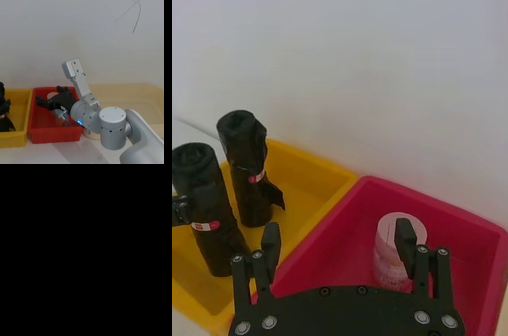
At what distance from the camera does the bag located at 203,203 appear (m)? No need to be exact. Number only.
0.24
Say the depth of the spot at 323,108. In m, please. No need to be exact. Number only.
0.38
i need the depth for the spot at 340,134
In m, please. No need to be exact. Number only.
0.38
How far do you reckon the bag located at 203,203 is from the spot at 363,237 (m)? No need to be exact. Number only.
0.21
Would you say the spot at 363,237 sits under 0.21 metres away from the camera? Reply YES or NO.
NO
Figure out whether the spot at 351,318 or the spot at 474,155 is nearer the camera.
spot at 351,318
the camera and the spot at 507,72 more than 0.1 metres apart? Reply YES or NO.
YES
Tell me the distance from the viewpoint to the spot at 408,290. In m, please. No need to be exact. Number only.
0.31
